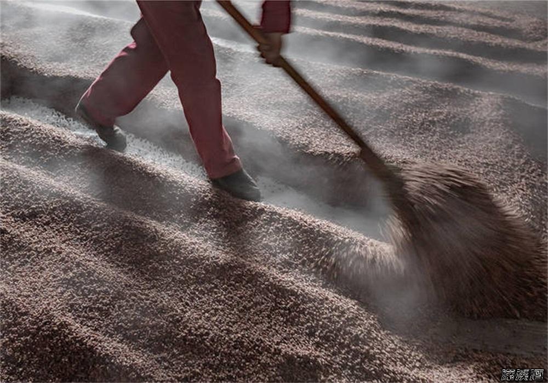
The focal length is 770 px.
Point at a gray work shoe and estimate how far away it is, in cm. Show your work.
Location: (103, 130)
Endpoints: (75, 107), (125, 148)
Apparent span = sqrt((125 - 75)**2 + (148 - 107)**2) = 65 px
Physical span ~ 27.0 cm
Depth = focal length * physical span / apparent span = 770 * 27.0 / 65 = 319.8 cm
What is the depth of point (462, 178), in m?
2.709
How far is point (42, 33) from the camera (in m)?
4.033
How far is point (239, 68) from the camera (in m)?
3.808
